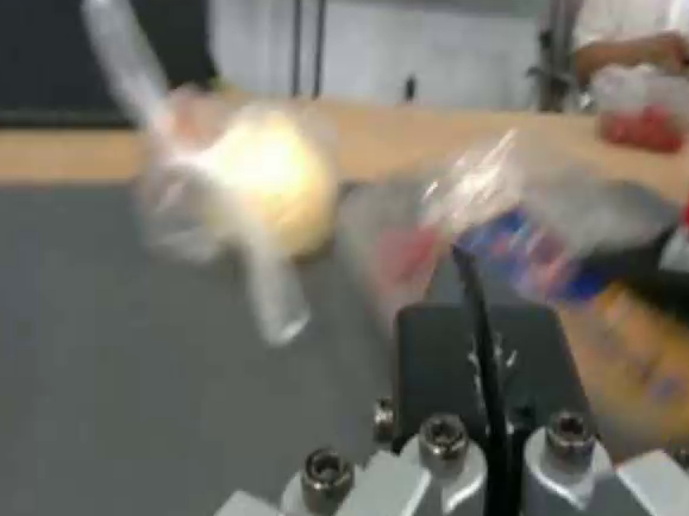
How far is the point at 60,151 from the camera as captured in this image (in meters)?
0.432

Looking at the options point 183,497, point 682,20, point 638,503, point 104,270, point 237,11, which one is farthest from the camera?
point 237,11

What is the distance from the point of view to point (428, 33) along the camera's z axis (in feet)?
10.335

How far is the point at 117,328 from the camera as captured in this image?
25.8 cm

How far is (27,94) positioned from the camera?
45.3cm

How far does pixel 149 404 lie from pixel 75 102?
0.304 metres

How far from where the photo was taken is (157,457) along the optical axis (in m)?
0.202

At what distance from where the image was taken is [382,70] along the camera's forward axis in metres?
3.140

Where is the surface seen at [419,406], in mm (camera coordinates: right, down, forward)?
(13, 19, 98)

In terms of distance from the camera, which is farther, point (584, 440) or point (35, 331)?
point (35, 331)

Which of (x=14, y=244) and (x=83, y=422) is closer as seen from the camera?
(x=83, y=422)

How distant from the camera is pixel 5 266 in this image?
291 mm

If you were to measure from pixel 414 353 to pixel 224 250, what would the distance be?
211 millimetres

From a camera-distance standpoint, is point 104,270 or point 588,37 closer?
point 104,270

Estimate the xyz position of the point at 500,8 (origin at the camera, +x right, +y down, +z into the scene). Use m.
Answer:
(0.890, -1.059, 3.235)

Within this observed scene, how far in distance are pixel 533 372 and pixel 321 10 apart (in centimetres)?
200.2

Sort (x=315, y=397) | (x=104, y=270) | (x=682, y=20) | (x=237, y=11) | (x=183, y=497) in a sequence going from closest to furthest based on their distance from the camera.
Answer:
(x=183, y=497)
(x=315, y=397)
(x=104, y=270)
(x=682, y=20)
(x=237, y=11)

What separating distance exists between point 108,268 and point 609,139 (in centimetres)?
61.7

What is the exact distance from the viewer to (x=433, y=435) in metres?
0.091

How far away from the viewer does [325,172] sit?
331 mm

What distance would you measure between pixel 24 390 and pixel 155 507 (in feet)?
0.237

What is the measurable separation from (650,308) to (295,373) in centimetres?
13.9

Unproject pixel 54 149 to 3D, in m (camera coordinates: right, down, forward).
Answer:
(-0.202, -0.057, 0.435)
